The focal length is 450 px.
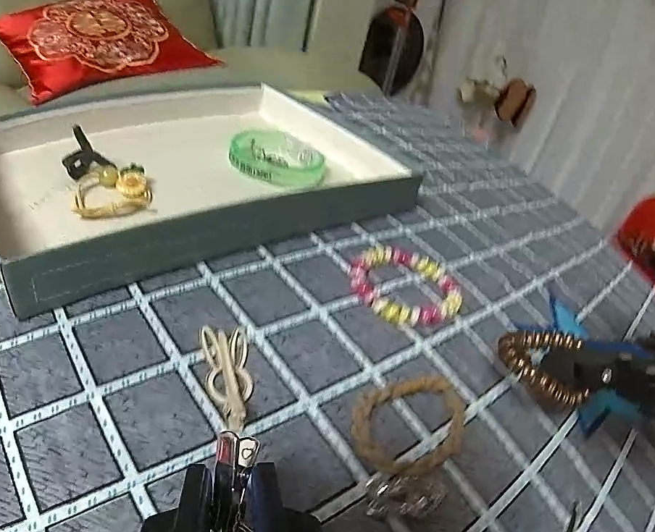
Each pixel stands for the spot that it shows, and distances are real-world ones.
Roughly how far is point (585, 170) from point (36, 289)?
2455mm

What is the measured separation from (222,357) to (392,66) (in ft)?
5.783

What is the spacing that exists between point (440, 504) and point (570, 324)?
0.677ft

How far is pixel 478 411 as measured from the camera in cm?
20.5

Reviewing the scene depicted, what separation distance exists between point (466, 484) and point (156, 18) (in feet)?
3.596

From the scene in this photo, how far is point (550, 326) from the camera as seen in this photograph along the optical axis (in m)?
0.289

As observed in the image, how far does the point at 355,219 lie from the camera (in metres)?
0.311

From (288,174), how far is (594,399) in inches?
10.15

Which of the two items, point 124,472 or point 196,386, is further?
point 196,386

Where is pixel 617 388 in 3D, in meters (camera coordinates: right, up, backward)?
(0.140, -0.047, -0.174)

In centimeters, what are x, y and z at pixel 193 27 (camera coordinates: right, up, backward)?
(-34.4, 72.7, -115.5)

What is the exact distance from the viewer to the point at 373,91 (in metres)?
0.982

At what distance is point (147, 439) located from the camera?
145mm

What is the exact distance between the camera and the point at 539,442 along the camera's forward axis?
20.1 cm

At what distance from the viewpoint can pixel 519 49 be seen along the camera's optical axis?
6.705 feet

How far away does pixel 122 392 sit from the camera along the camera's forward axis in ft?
0.515

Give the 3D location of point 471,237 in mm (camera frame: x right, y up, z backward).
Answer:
(118, 27, -354)

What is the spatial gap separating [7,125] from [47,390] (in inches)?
9.93

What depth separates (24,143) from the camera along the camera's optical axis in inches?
11.56

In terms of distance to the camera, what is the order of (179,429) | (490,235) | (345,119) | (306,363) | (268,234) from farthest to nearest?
1. (345,119)
2. (490,235)
3. (268,234)
4. (306,363)
5. (179,429)

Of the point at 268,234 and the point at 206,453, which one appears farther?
the point at 268,234

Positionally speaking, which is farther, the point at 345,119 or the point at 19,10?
the point at 19,10

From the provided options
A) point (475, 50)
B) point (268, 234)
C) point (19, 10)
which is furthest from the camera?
point (475, 50)
